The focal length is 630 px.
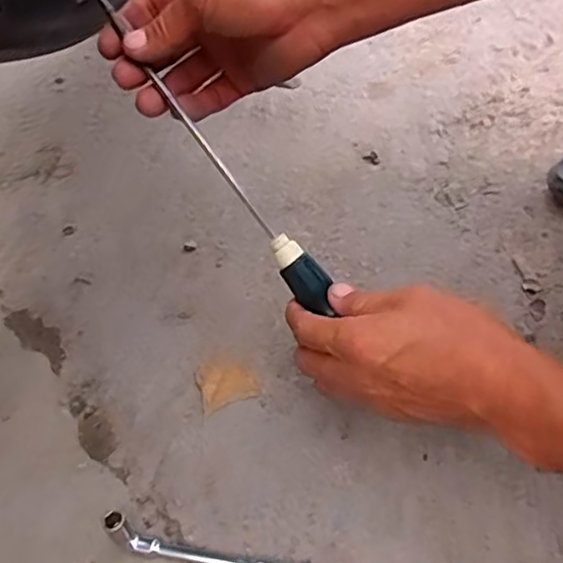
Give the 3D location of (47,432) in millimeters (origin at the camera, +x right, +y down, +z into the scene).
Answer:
(-176, 114, 458)

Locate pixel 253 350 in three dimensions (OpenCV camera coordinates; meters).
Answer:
(-0.023, 0.057, 0.507)

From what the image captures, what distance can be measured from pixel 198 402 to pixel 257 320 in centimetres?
10.0

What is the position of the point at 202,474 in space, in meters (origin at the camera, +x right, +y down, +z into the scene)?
(-0.054, 0.132, 0.417)

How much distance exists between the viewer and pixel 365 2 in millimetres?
372

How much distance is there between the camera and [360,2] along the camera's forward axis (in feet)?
1.22

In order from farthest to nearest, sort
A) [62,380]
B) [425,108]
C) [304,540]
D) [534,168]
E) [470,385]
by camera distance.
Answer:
[425,108]
[534,168]
[62,380]
[304,540]
[470,385]

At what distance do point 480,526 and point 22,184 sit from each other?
59.9 centimetres

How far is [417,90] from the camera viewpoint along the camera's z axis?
824mm

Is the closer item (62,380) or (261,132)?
(62,380)

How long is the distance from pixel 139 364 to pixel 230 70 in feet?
0.76

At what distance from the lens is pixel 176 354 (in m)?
0.51

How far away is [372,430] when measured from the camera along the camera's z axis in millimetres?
443

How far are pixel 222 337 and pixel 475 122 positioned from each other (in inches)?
17.86

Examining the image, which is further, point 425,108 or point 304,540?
point 425,108

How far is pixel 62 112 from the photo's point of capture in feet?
2.79

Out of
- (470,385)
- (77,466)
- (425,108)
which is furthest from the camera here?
(425,108)

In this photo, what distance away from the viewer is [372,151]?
2.389ft

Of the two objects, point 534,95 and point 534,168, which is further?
point 534,95

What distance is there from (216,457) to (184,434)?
1.24 inches

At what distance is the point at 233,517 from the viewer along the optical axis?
0.39 meters

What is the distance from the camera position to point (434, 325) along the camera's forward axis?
0.35m

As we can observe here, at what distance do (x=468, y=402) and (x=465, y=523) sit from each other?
0.327 feet
